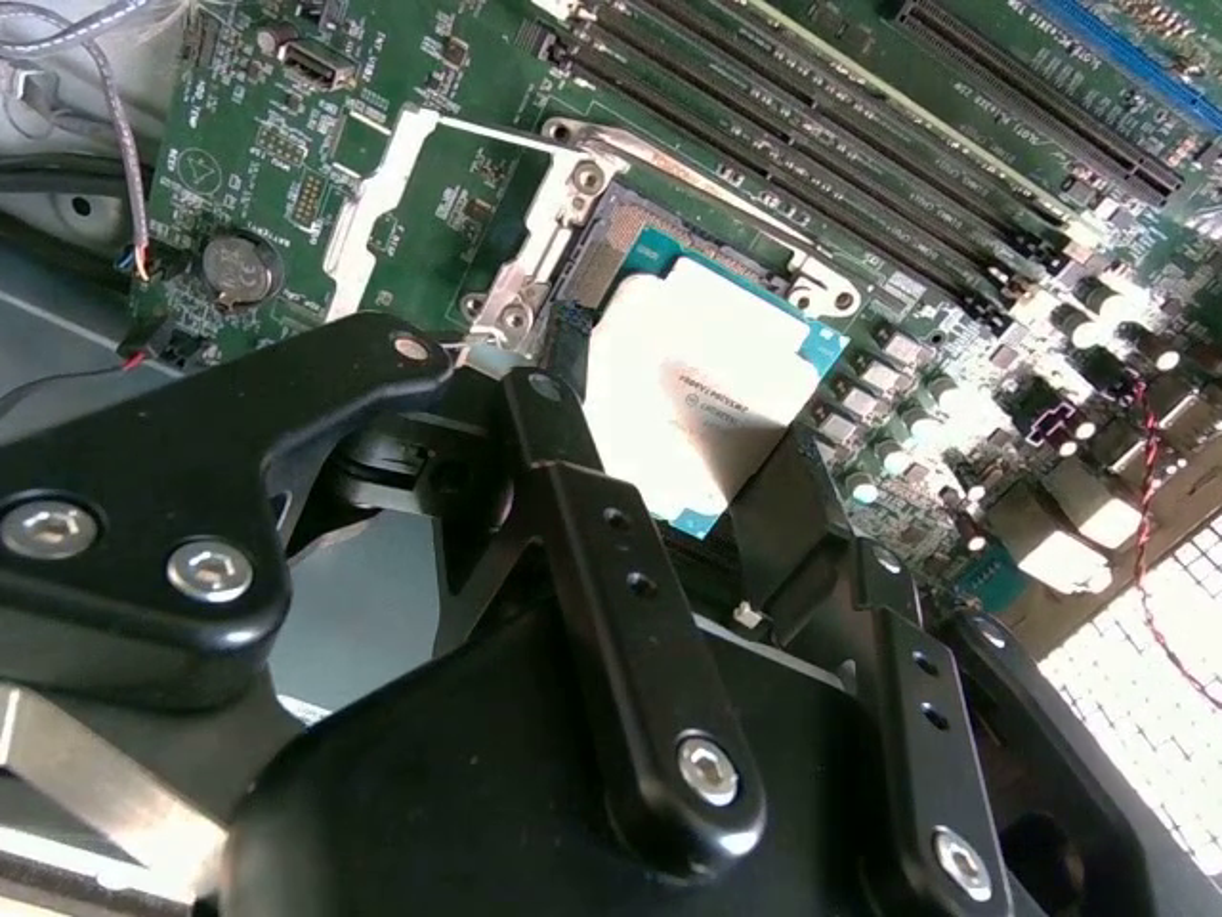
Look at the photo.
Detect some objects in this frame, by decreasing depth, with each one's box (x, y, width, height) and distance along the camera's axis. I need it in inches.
- green motherboard: [134, 0, 1088, 609]; 8.0 in
- black memory slot: [592, 10, 412, 261]; 7.7 in
- black memory slot: [624, 0, 398, 245]; 7.6 in
- black memory slot: [561, 38, 405, 268]; 7.4 in
- gray wire: [0, 2, 149, 250]; 7.4 in
- black memory slot: [895, 0, 287, 206]; 7.3 in
- blue memory slot: [1027, 0, 195, 134]; 7.1 in

